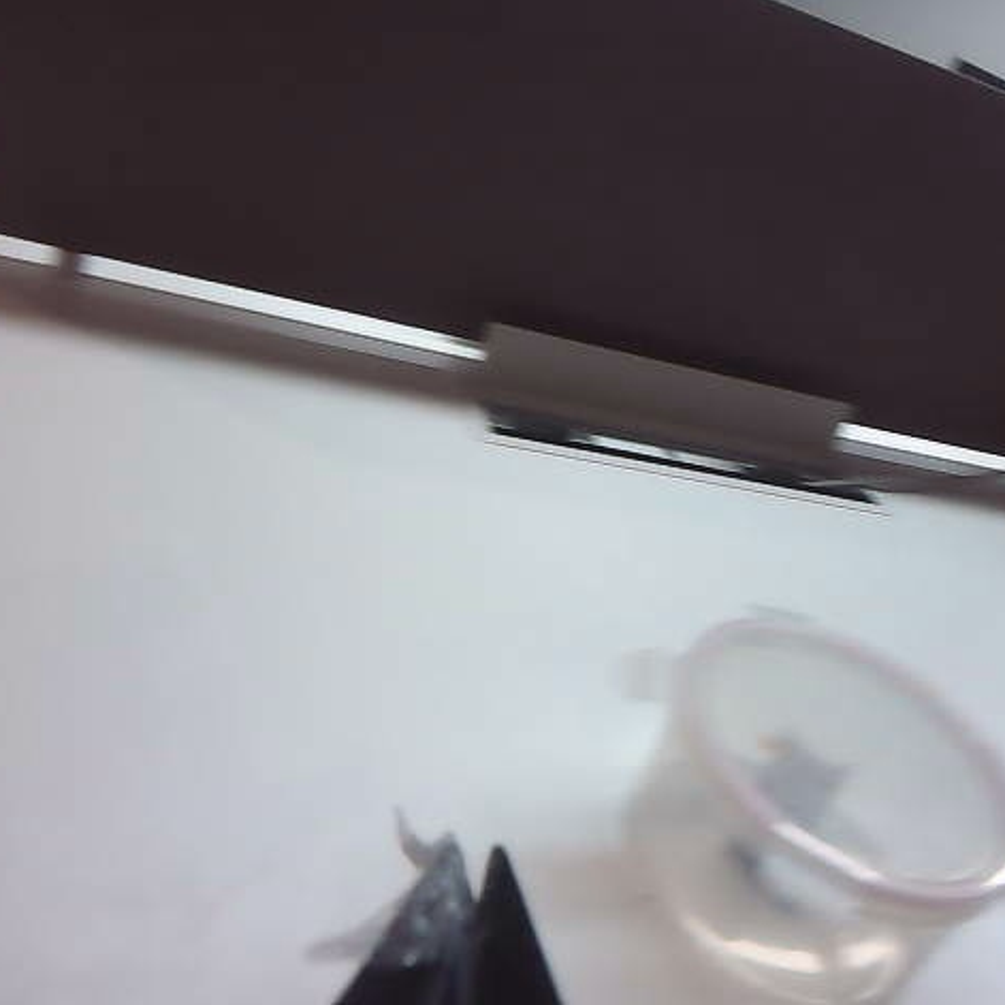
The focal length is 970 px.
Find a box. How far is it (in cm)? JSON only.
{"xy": [724, 920], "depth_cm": 41.1}
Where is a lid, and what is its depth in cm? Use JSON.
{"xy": [841, 760], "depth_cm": 41.5}
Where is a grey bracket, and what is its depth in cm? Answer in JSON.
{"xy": [660, 404], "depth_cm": 85.0}
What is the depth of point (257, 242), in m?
0.72
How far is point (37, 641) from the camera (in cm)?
41.9
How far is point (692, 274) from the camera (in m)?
0.81
